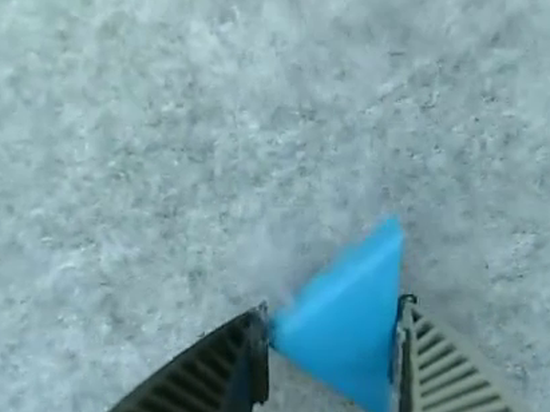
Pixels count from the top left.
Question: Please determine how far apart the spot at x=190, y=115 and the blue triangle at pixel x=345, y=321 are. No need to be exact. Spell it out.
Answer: fifty millimetres

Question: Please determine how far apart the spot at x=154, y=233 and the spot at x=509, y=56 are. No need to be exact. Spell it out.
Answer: seventy-eight millimetres

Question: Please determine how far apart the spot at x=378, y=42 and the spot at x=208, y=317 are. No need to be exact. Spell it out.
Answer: seventy-three millimetres

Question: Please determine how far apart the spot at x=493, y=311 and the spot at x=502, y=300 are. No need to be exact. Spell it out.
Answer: four millimetres

